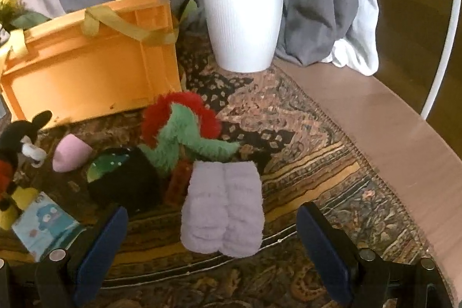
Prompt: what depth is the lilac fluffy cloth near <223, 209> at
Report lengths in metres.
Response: 0.155 metres

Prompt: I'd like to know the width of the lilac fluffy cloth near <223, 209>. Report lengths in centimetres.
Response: 5.4 centimetres

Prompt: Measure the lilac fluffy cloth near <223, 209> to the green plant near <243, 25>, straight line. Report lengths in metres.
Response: 0.292 metres

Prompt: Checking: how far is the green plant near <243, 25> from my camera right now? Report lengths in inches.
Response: 13.5 inches

